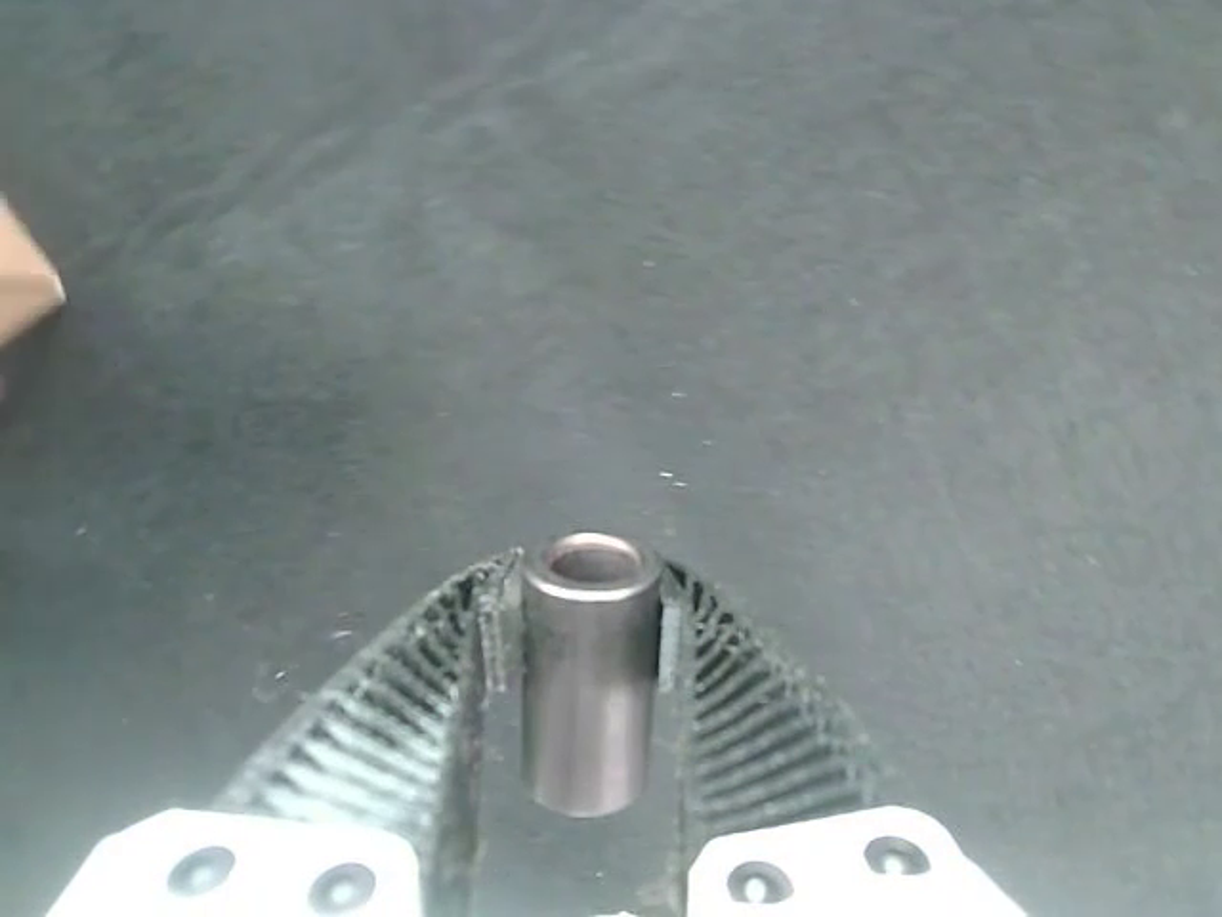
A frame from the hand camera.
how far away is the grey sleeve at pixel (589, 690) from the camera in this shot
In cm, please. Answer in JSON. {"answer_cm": 12.0}
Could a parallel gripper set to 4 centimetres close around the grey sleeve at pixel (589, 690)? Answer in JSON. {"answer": true}
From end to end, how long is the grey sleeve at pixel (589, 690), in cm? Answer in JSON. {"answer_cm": 4.2}
